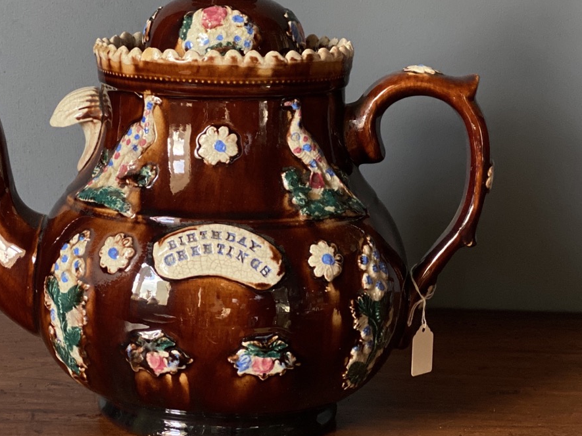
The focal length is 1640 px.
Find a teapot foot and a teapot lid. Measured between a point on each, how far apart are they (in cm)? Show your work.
Teapot foot: at (221, 425), depth ≈ 91.9 cm
Teapot lid: at (225, 2), depth ≈ 92.7 cm
Offset in the image plane ≈ 23.8 cm
Depth offset = 92.7 - 91.9 = 0.8 cm
Total distance = sqrt(offset in the image plane^2 + depth offset^2) = sqrt(23.8^2 + 0.8^2) = 23.8 cm
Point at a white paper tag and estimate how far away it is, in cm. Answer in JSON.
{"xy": [422, 350], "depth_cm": 95.9}
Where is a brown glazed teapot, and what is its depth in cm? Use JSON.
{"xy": [209, 203], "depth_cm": 89.3}
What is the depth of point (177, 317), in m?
0.874
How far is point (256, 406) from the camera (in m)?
0.894
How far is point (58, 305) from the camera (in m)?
0.909
